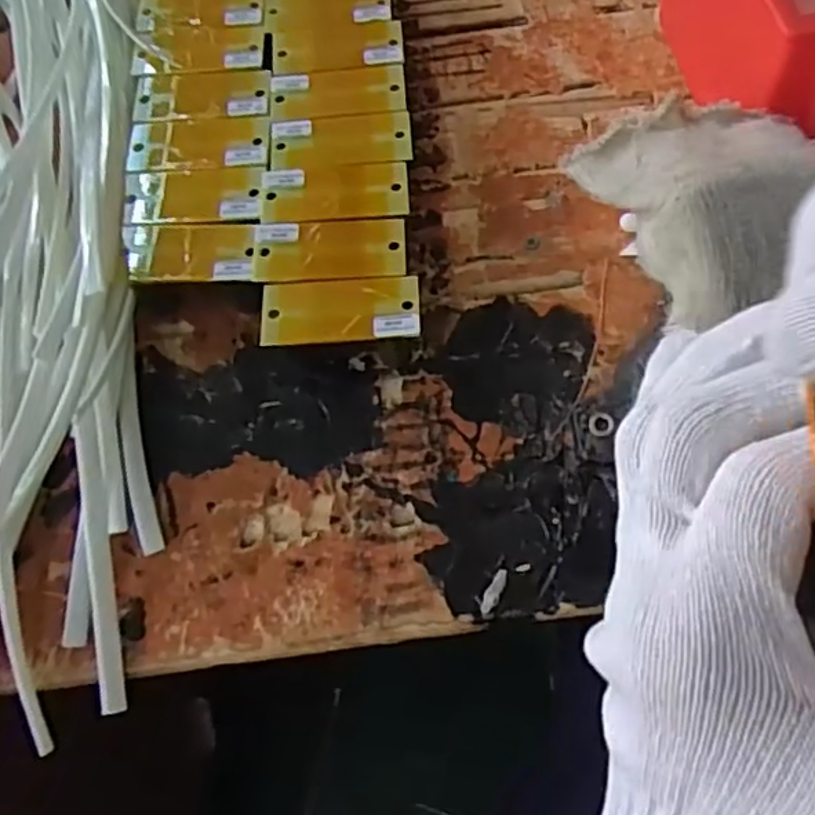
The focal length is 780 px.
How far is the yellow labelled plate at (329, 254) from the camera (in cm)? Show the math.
Edges: (253, 254), (405, 248)
True span ≈ 7.2 cm
Apparent span = √((405 − 253)² + (254 − 248)²) = 152 px
Depth = focal length × true span ÷ apparent span = 780 × 7.2 ÷ 152 = 36.9 cm
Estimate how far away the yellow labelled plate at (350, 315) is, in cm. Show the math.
Edges: (261, 317), (419, 306)
True span ≈ 7.1 cm
Apparent span = √((419 − 261)² + (317 − 306)²) = 158 px
Depth = focal length × true span ÷ apparent span = 780 × 7.1 ÷ 158 = 35.1 cm
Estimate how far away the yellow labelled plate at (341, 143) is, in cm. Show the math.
Edges: (270, 148), (412, 136)
True span ≈ 7.2 cm
Apparent span = √((412 − 270)² + (148 − 136)²) = 143 px
Depth = focal length × true span ÷ apparent span = 780 × 7.2 ÷ 143 = 39.3 cm
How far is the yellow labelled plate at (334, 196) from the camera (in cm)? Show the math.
Edges: (260, 199), (408, 189)
True span ≈ 7.3 cm
Apparent span = √((408 − 260)² + (199 − 189)²) = 148 px
Depth = focal length × true span ÷ apparent span = 780 × 7.3 ÷ 148 = 38.5 cm
